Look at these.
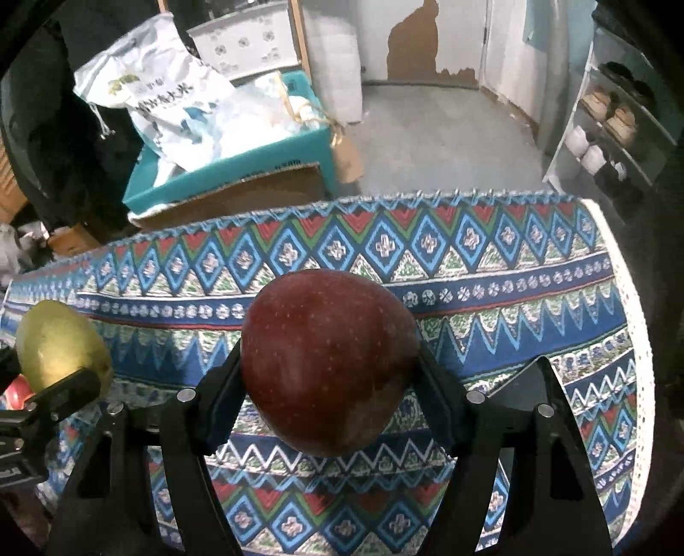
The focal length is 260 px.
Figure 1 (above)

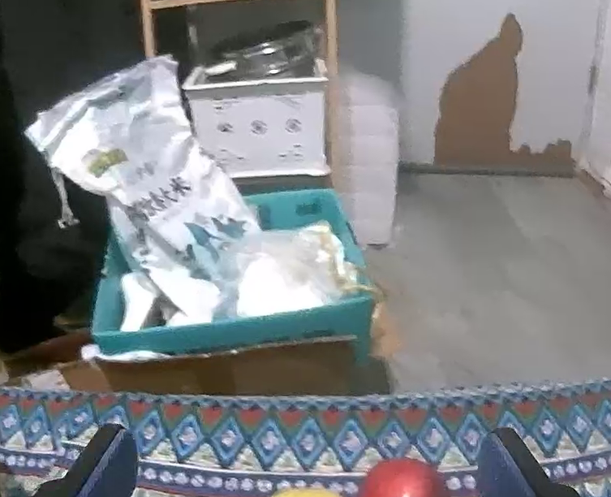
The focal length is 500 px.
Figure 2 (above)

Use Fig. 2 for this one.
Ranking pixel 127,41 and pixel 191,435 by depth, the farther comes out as pixel 127,41.
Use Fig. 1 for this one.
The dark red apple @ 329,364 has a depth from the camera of 7 cm.
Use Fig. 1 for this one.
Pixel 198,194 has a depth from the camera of 35 cm.
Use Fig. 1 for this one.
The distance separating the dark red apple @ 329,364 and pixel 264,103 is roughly 38 cm.
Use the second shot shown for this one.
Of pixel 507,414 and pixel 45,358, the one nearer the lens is pixel 507,414.
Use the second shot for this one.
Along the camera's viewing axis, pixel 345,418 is 42 cm out.
